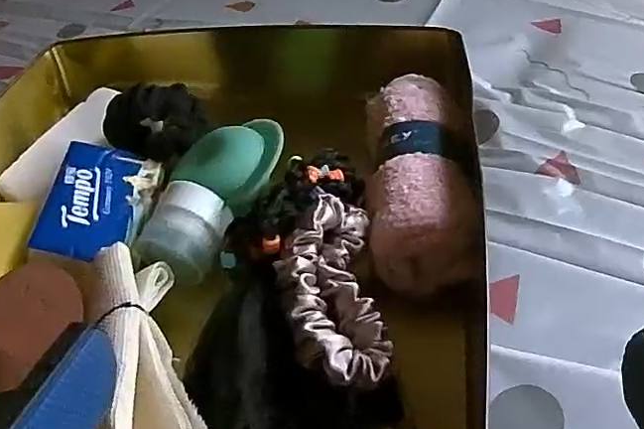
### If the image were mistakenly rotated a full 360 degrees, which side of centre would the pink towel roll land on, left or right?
Right

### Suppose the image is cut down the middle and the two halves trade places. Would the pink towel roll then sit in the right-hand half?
No

